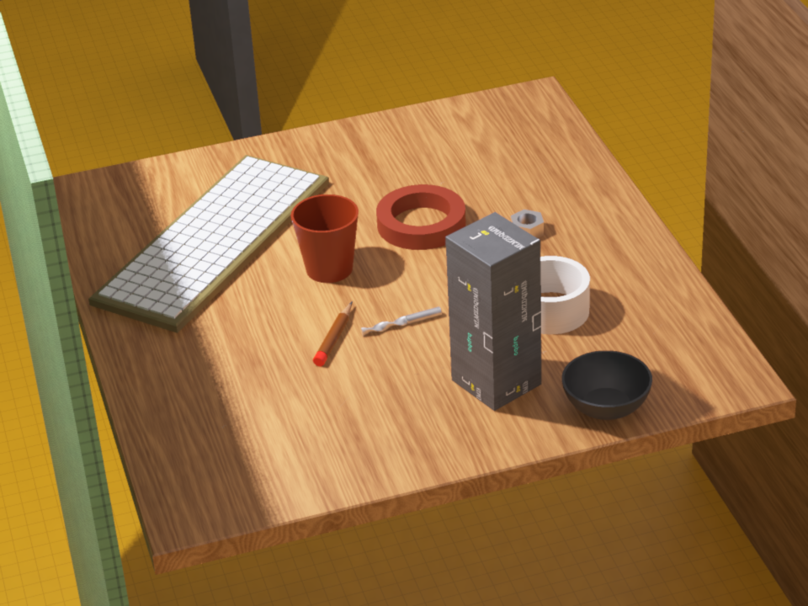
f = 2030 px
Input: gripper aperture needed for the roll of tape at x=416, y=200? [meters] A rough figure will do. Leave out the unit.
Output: 0.1
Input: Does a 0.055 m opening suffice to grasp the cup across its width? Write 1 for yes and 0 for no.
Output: 0
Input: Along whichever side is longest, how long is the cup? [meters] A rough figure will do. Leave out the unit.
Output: 0.1
